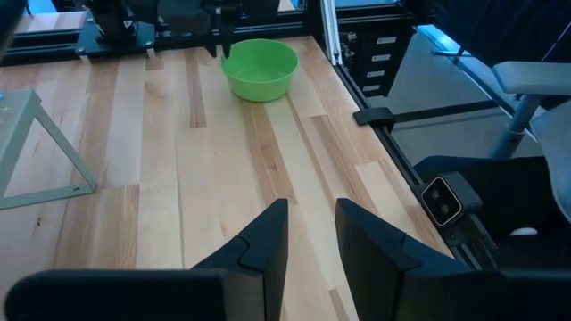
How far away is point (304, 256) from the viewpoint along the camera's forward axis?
0.982 ft

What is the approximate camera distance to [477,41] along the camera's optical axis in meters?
1.98

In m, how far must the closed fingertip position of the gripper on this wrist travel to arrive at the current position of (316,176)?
0.26

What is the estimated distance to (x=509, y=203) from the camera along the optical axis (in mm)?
639

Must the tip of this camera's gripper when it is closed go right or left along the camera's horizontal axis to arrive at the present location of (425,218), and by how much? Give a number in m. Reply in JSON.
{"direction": "right", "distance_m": 0.149}

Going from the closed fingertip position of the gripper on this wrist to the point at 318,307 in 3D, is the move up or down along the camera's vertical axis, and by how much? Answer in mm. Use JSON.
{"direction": "down", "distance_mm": 116}

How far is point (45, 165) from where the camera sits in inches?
14.06

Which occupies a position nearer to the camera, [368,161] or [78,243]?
[78,243]

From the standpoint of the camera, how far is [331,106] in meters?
0.45

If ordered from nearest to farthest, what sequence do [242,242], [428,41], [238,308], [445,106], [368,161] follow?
[238,308] < [242,242] < [368,161] < [445,106] < [428,41]

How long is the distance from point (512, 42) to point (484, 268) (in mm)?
2082

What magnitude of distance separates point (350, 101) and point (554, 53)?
6.059ft

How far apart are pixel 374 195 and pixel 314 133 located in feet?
0.40

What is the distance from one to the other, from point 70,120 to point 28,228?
0.17 metres

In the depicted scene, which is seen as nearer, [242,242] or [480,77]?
[242,242]

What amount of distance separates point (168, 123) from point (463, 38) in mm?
2367

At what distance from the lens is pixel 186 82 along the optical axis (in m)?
0.47

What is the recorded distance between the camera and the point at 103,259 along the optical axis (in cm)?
28.8

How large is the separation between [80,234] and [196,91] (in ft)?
0.84

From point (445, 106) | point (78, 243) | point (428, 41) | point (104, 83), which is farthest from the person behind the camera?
point (428, 41)

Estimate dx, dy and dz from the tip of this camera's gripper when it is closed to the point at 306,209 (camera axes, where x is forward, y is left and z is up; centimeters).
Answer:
(22.4, -1.2, -3.4)

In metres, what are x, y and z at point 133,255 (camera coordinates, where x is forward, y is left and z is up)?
(0.292, 0.157, -0.094)

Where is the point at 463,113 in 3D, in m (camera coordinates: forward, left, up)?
(1.723, -1.058, 0.300)

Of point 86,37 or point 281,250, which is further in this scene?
point 86,37

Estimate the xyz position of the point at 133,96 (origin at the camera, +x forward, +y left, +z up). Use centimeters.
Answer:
(44.4, 23.8, 10.3)

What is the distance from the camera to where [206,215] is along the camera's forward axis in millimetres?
324

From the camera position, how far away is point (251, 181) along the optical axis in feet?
1.16
